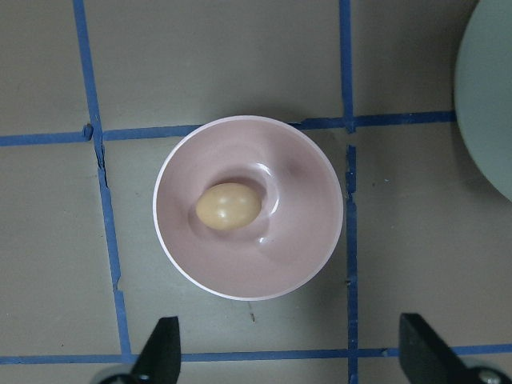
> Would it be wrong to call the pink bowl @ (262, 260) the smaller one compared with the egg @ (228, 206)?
yes
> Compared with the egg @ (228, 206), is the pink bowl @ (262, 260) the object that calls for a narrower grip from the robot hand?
no
